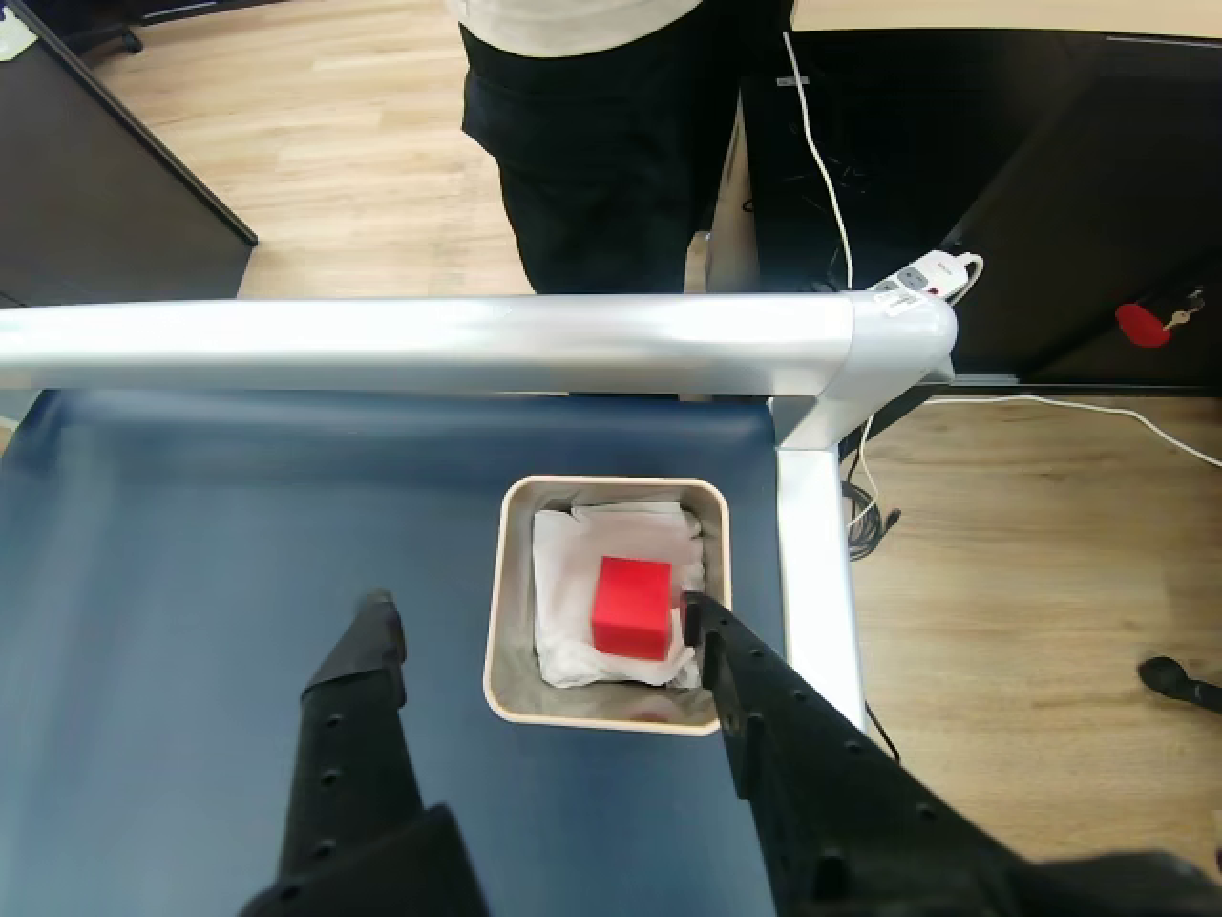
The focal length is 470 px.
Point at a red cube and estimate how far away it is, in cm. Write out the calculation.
Pixel: (634, 604)
Edges: (627, 658), (639, 561)
Apparent size = √((639 - 627)² + (658 - 561)²) = 98 px
Real size ≈ 3.3 cm
Depth = focal length × real size / apparent size = 470 × 3.3 / 98 = 15.8 cm
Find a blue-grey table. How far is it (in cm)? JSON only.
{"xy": [193, 575], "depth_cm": 24.4}
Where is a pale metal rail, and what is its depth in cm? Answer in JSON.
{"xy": [422, 344], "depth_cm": 16.4}
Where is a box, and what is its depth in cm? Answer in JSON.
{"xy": [506, 612], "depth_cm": 15.9}
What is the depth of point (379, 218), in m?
1.326
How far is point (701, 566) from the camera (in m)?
0.194
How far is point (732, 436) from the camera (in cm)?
24.2
